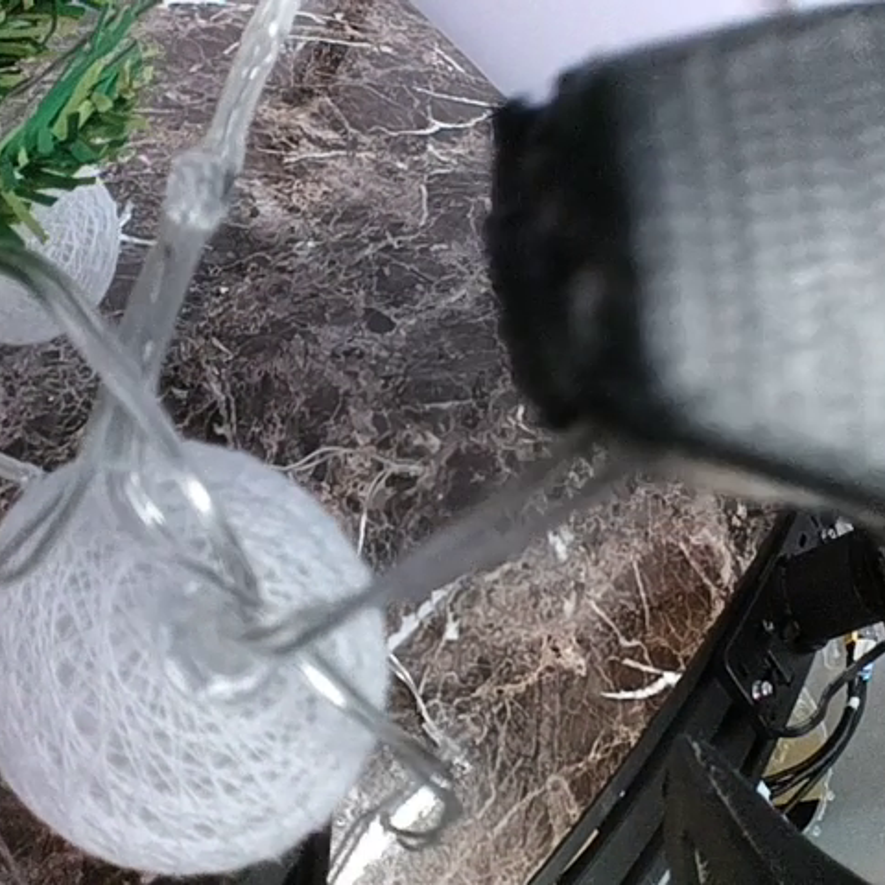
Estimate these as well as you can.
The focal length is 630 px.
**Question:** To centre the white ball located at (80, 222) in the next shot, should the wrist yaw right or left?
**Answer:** Left.

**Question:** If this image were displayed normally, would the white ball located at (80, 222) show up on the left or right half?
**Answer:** Left.

